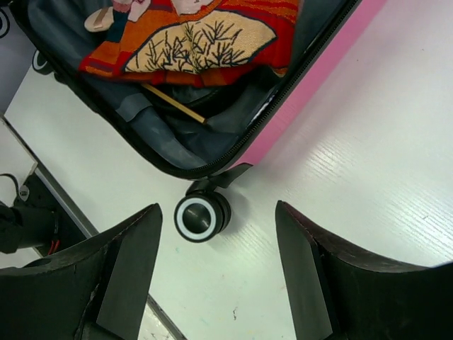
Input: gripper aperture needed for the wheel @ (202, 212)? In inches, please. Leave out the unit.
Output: 2.5
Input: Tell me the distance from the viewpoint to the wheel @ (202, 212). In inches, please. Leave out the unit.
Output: 12.2
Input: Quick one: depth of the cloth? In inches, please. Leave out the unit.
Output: 10.0
